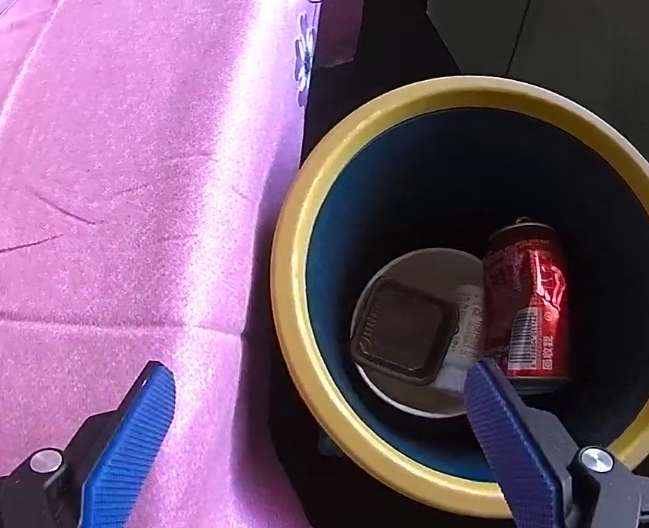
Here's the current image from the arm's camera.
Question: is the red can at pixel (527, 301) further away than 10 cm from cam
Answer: Yes.

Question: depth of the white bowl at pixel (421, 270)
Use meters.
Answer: 0.349 m.

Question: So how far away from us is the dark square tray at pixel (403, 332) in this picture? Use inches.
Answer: 13.4 in.

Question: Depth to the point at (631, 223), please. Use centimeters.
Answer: 22.6 cm.

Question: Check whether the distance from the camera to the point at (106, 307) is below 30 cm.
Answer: Yes.

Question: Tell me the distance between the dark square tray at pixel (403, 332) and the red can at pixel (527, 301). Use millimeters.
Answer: 104 mm.

